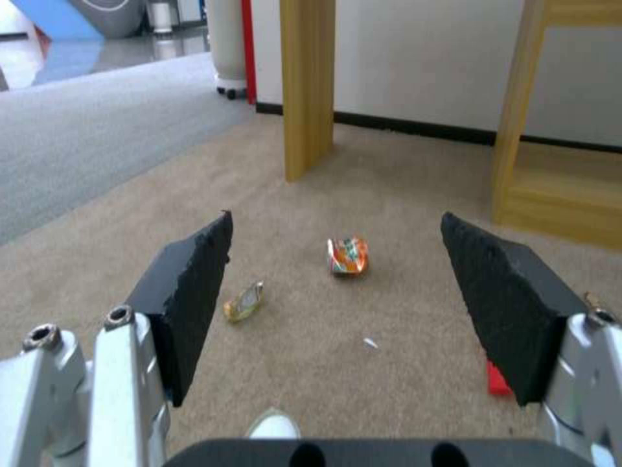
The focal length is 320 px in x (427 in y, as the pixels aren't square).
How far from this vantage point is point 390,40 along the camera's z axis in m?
1.474

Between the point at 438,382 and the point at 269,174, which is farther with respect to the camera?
the point at 269,174

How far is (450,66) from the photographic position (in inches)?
55.23

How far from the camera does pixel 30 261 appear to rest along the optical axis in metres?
0.812

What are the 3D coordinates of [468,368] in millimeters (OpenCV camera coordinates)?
(283, 183, 567)

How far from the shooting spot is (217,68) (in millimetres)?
2145

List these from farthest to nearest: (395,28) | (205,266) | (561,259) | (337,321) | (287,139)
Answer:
(395,28)
(287,139)
(561,259)
(337,321)
(205,266)

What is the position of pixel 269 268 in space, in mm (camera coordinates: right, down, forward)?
(-107, 65, 787)

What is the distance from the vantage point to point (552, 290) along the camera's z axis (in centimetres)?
8.7

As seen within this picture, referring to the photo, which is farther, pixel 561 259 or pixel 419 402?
pixel 561 259

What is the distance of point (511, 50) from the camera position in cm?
129.4

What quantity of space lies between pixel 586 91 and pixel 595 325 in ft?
5.228

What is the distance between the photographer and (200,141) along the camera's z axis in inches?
59.82

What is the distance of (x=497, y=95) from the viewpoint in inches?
53.45

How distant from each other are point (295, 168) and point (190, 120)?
0.951 metres

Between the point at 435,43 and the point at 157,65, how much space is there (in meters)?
3.210

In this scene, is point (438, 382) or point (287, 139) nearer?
point (438, 382)

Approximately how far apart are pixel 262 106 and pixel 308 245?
1.189 meters

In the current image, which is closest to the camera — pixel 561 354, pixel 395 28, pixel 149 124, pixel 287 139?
pixel 561 354

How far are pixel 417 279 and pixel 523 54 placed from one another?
56.4 centimetres

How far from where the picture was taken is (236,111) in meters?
1.928

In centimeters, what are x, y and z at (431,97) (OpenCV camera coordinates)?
(56.0, -47.9, 147.2)

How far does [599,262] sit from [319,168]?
0.869 meters
